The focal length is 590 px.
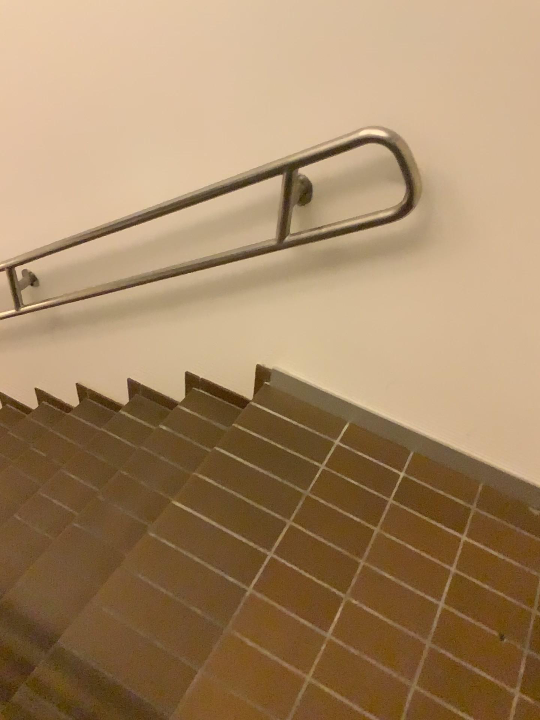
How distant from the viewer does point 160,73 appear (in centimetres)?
146

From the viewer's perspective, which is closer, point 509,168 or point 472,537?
point 509,168

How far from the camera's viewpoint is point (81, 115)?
65.4 inches

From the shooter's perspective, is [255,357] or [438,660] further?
[255,357]

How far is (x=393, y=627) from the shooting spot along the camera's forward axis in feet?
4.53

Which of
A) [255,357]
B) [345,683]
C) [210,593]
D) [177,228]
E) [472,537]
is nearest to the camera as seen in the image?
[345,683]

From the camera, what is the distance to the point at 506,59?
1.08 meters

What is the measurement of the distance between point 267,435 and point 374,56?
1.05m

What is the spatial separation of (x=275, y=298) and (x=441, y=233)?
21.1 inches

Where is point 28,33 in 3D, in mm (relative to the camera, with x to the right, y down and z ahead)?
(-646, -855, 1596)

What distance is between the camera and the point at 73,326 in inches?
91.6

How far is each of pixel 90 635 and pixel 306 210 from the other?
3.63 ft

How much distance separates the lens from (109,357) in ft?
7.58

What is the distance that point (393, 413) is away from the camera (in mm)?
1732

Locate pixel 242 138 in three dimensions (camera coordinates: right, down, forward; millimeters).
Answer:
(-66, -525, 1454)

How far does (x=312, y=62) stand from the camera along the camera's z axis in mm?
1266

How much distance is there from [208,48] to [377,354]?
0.87 meters

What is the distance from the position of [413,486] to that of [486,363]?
0.43m

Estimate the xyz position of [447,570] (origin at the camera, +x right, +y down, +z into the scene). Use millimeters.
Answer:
(450, 552, 1502)

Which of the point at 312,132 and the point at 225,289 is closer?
the point at 312,132

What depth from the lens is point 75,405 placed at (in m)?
2.58

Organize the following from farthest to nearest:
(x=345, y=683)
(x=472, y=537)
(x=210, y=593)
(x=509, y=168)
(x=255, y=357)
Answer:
(x=255, y=357), (x=472, y=537), (x=210, y=593), (x=345, y=683), (x=509, y=168)

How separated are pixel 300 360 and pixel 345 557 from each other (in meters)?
0.58
